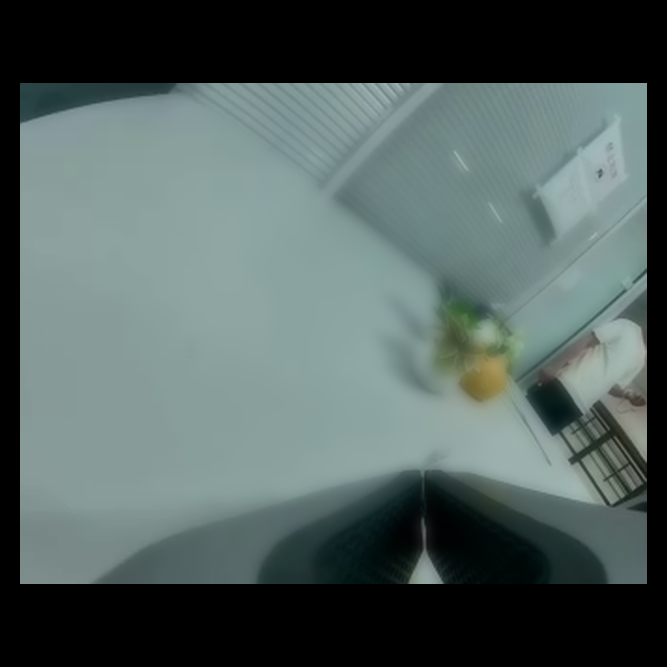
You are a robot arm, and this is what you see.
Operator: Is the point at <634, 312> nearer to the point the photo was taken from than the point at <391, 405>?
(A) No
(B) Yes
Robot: A
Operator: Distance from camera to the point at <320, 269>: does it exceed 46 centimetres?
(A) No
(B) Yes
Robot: A
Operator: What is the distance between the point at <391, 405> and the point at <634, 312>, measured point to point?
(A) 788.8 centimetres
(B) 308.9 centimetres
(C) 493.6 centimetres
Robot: B
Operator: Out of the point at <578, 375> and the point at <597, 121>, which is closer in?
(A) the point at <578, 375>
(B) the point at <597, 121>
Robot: B
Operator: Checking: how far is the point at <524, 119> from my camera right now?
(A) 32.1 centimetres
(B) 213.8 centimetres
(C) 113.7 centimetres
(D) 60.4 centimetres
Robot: D
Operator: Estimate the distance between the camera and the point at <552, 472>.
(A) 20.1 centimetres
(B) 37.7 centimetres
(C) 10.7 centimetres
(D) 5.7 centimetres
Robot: B
